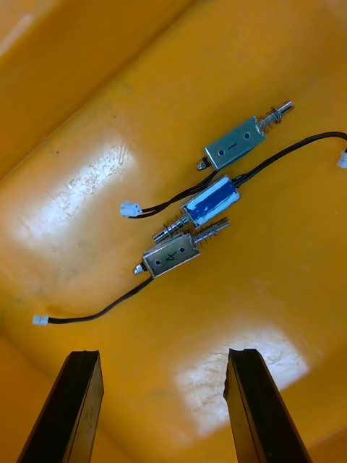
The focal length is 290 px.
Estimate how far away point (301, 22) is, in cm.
14.6
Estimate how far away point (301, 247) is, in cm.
16.9
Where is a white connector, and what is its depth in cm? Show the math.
Location: (128, 207)
Opposite edges: (120, 209), (140, 209)
Size in pixels = 140 - 120 = 20 px
Actual size ≈ 1.2 cm
Distance = focal length · actual size / size in pixels = 290 · 1.2 / 20 = 17.4 cm
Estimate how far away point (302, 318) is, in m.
0.178
